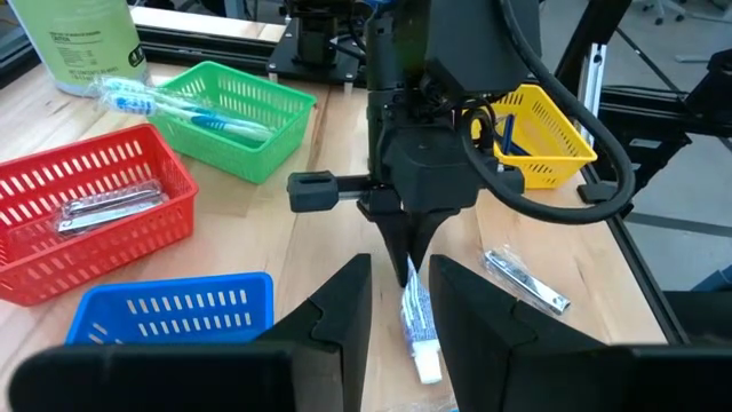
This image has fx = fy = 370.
Looking at this image, is the red basket seen at (49, 262) to the left of the gripper?
Answer:
yes
The spot occupied by the red basket seen at (49, 262) is where the blue slotted plastic basket seen at (212, 309) needs to end up; what move in the camera's left/right, up/down and forward/back directions gets it there? Report lengths in metres. Roughly is fine.
Answer:
0.11m left, 0.03m up, 0.01m back
